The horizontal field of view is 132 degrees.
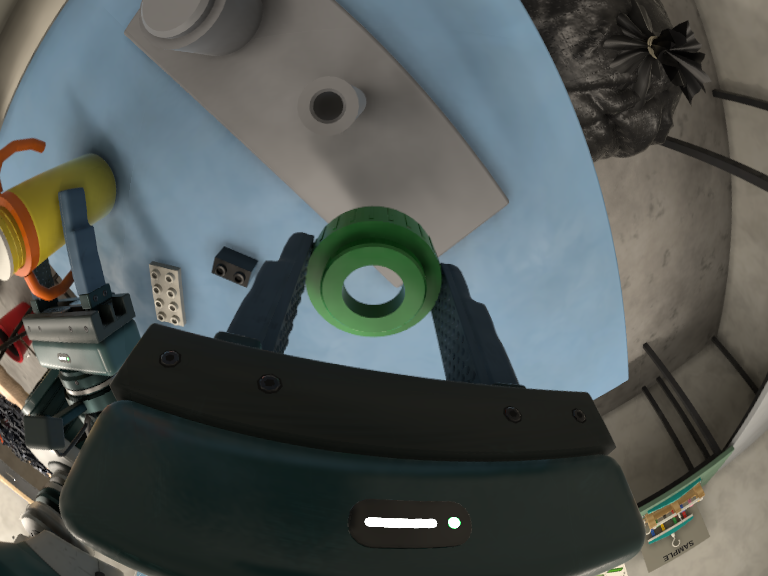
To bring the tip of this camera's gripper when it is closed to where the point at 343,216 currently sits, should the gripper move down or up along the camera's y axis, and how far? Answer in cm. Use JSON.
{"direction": "up", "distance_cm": 2.0}

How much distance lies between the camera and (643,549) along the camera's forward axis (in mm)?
956

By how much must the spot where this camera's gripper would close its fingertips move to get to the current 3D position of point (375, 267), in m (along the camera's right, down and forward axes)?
(-0.002, -0.006, 0.096)

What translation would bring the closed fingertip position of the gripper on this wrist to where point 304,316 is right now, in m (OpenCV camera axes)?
(-0.065, 0.034, 0.131)

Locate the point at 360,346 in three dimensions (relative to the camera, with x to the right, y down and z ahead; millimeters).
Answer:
(-22, 54, 304)

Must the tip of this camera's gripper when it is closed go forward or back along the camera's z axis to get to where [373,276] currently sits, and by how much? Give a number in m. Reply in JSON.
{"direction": "forward", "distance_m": 0.111}

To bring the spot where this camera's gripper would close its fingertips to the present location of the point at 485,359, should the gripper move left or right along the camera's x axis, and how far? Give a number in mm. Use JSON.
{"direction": "right", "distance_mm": 36}

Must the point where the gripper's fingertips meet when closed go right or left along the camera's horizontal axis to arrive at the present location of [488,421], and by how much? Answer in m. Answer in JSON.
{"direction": "right", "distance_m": 0.026}

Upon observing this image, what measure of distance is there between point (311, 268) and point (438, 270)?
0.053 metres

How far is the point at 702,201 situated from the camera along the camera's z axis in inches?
38.20

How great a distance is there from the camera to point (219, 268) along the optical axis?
23.3 centimetres

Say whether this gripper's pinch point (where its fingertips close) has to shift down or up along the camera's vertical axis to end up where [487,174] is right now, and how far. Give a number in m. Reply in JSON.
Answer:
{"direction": "up", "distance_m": 0.068}

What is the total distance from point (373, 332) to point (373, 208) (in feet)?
0.178

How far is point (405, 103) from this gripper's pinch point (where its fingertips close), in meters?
0.111

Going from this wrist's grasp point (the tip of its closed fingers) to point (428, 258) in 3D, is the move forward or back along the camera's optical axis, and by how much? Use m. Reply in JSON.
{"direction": "back", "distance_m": 0.018}

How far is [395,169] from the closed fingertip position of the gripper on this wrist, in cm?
8.9

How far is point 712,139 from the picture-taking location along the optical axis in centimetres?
81.3

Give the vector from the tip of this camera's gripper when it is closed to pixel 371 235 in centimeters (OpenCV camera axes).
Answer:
(0.0, -1.1, -2.4)

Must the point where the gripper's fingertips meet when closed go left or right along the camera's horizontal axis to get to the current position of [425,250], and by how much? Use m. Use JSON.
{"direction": "right", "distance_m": 0.021}

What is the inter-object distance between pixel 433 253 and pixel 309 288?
54mm
